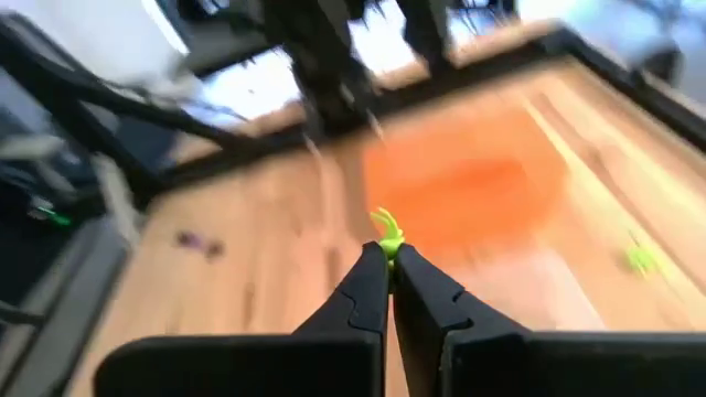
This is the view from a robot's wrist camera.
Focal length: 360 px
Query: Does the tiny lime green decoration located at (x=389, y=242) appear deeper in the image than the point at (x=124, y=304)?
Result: No
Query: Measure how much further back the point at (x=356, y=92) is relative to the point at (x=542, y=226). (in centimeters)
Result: Approx. 20.9 cm
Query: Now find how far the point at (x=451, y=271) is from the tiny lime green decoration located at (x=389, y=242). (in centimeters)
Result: Approx. 27.2 cm
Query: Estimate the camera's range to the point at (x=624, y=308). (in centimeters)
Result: Approx. 28.6 cm
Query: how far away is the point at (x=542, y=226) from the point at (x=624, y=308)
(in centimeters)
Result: Approx. 10.0 cm
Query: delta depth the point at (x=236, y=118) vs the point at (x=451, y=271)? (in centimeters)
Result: Approx. 40.7 cm
